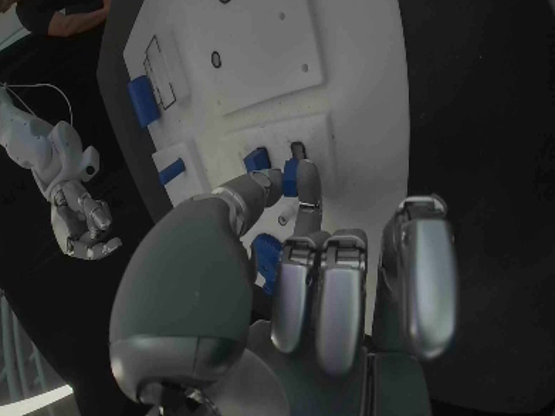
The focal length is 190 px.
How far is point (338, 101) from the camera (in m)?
0.11
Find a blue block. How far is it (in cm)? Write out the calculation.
Position in the image: (141, 90)
Edges: (136, 79), (151, 122)
Size in pixels = sqrt((151 - 136)^2 + (122 - 79)^2) = 46 px
True size: about 5.7 cm
Distance from the camera = focal length * true size / size in pixels = 190 * 5.7 / 46 = 23.5 cm
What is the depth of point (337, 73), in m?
0.10
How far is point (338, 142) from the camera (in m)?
0.12
